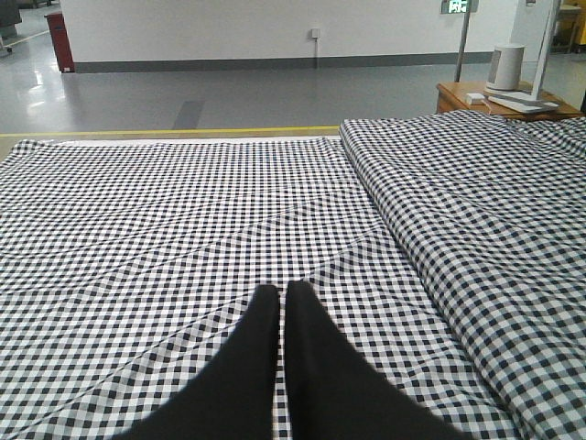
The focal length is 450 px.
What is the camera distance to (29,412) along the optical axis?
600 mm

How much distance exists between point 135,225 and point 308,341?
0.989m

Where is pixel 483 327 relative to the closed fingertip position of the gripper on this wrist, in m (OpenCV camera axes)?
(0.276, 0.145, 0.510)

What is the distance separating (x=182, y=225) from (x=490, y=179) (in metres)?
0.686

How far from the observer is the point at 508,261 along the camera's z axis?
735 millimetres

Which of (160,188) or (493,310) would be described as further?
(160,188)

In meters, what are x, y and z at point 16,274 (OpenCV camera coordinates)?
(-0.507, 0.140, 0.867)

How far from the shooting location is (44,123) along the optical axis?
339.8cm

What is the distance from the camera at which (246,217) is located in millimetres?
1034

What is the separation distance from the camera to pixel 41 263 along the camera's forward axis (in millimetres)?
896

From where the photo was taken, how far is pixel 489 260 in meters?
0.732

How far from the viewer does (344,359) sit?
0.265ft

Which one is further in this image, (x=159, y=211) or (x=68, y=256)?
(x=159, y=211)

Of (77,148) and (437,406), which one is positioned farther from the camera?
(77,148)

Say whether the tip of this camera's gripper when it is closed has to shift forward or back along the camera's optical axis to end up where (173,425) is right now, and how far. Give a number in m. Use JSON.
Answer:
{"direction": "back", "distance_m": 0.061}

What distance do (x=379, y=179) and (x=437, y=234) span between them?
0.265m

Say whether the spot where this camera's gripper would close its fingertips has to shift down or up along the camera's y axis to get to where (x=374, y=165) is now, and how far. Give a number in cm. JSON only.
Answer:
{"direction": "up", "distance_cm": 11.6}

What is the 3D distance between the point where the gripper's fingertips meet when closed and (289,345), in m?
0.017

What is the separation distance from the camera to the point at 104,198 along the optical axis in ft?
3.722

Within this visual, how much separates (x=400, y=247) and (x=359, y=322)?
0.235 meters

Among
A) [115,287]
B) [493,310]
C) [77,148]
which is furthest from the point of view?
[77,148]

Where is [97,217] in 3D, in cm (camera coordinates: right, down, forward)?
(-42.8, 3.9, 105.0)

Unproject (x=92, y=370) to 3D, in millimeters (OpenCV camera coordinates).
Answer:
(-275, 245, 657)

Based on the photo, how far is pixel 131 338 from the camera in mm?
711

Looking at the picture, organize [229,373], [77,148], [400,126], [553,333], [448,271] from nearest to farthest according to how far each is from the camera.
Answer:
[229,373], [553,333], [448,271], [400,126], [77,148]

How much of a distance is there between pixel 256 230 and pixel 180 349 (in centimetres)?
35.1

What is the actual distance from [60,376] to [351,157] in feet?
2.879
